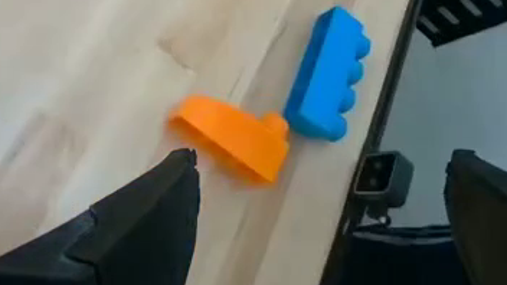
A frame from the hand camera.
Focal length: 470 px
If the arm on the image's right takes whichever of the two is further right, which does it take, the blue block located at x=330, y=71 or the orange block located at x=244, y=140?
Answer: the blue block
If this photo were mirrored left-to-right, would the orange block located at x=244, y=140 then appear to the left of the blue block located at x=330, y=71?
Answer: no
